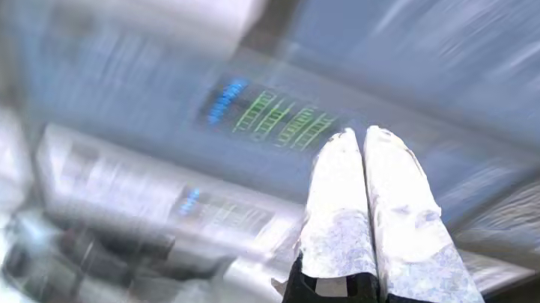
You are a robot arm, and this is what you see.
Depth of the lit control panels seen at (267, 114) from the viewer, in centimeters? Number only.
25.5

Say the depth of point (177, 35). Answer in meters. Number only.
0.220

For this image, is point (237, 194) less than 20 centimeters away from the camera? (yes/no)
No

